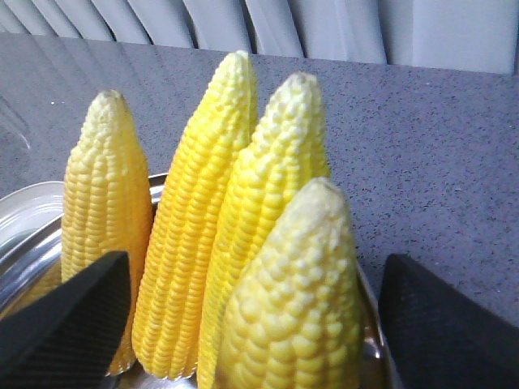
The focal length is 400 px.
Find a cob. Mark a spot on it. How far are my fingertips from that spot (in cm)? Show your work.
Where the fingertips would meet: at (258, 283), depth ≈ 12.0 cm
Cob: at (107, 200), depth ≈ 19.8 cm
Ahead = object depth - fingertip depth = 19.8 - 12.0 = 7.8 cm
Right of the fingertips ≈ -7.4 cm
Down from the fingertips ≈ -2.1 cm
Straight-line distance = √(ahead² + right² + down²) = √(7.8² + (-7.4)² + (-2.1)²) = 11.0 cm
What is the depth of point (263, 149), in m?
0.14
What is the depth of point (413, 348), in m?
0.10
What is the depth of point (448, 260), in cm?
30.4
